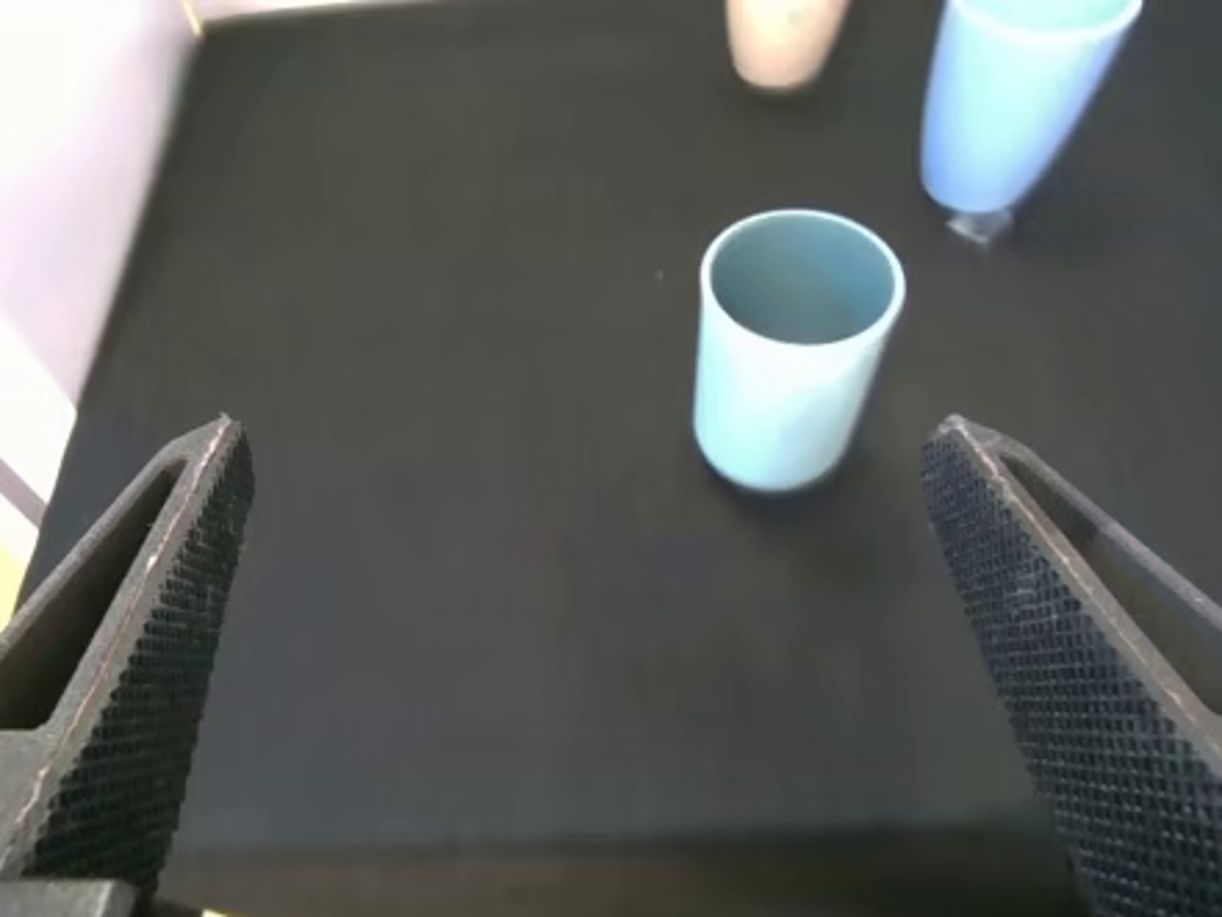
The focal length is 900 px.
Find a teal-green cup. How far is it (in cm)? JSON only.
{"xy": [793, 350], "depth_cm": 31.6}
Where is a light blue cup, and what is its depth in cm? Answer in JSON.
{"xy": [1012, 103], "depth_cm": 40.4}
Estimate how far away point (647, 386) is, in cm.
43.1
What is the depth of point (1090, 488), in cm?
36.9
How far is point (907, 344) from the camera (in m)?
0.426
